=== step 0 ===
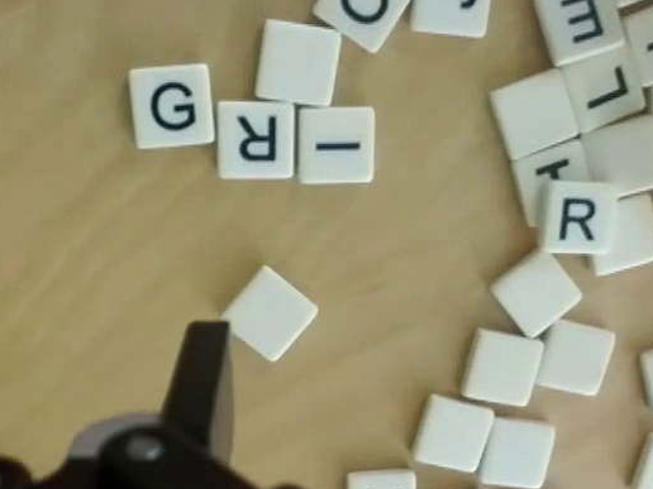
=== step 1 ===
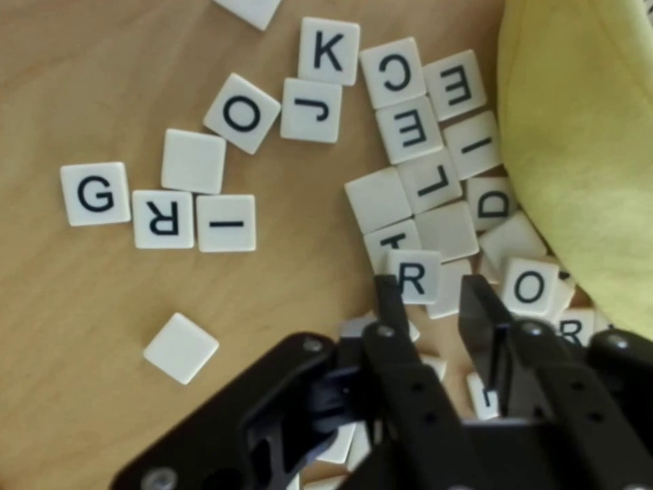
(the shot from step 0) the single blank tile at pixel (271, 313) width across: 2.0 centimetres
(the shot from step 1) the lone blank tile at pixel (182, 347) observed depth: 17.6 centimetres
